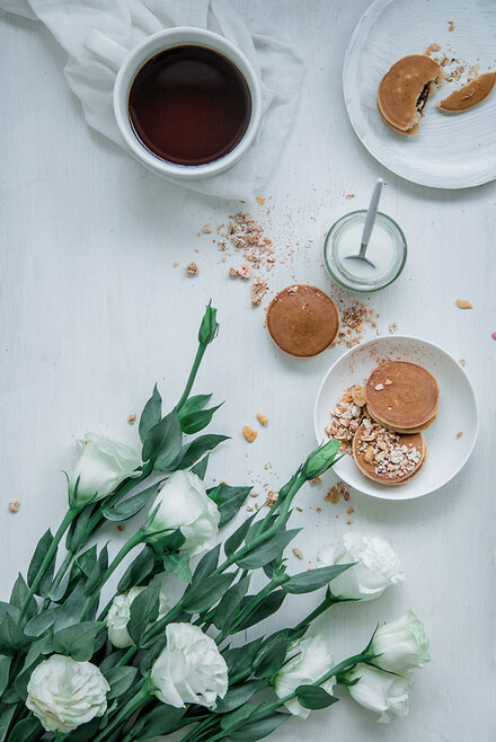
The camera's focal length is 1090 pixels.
Question: Could you estimate how far the small pancake @ (408, 90) is from the camera? Tell me briefly.
Answer: Estimated at 35.9 in.

Question: How far does the white round plate @ (435, 434) sit from the black coffee in cup @ (189, 105)? Tell me briefly.
Answer: Looks like 13.6 in.

Question: how far between the stack of pancake @ (396, 422) and the point at (446, 607)
Tell me briefly.
Answer: approx 6.7 in

Question: Looking at this photo, what's the depth of the black coffee in cup @ (189, 105)? Tell me briefly.
Answer: It's roughly 35.3 in from the lens.

Question: Find the distance between the stack of pancake @ (396, 422) and the camera. Tell me briefly.
Answer: 35.6 in or so.

